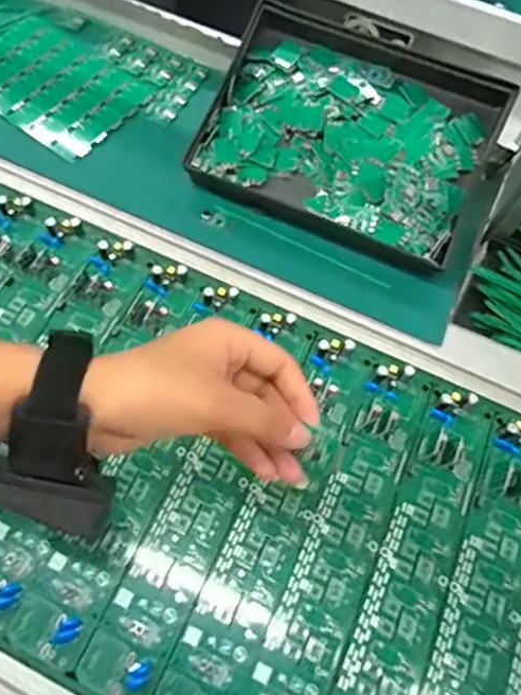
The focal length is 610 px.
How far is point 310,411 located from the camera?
32.8 centimetres

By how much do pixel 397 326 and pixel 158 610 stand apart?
0.27 m

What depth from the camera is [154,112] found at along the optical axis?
54.6 centimetres

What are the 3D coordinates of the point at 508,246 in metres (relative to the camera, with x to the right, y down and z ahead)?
(0.260, -0.107, 0.647)

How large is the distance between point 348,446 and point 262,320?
0.11 m

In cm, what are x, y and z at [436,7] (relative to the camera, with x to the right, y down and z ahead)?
(18.2, -34.9, 61.3)

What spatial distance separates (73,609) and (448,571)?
245 mm

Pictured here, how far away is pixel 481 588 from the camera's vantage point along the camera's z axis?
0.42 metres

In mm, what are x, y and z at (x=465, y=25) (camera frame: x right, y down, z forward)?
(210, -330, 614)

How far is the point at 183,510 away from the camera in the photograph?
1.376 feet

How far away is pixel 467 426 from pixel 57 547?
11.89 inches

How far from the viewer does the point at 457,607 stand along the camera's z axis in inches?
16.33

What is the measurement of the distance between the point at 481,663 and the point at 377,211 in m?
0.32

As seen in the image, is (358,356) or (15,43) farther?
(15,43)

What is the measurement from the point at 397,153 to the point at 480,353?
0.579 ft

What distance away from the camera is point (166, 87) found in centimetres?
56.1

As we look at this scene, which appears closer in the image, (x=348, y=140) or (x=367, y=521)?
(x=367, y=521)

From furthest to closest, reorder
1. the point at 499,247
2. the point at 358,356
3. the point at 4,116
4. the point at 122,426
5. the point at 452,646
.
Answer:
the point at 499,247 > the point at 4,116 > the point at 358,356 > the point at 452,646 > the point at 122,426

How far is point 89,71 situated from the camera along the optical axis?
55.9cm

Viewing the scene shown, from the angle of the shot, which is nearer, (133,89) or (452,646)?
(452,646)

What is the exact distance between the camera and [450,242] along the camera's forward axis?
0.48m

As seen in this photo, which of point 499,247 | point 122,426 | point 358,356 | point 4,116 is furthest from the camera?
point 499,247

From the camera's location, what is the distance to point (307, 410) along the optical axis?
328 mm
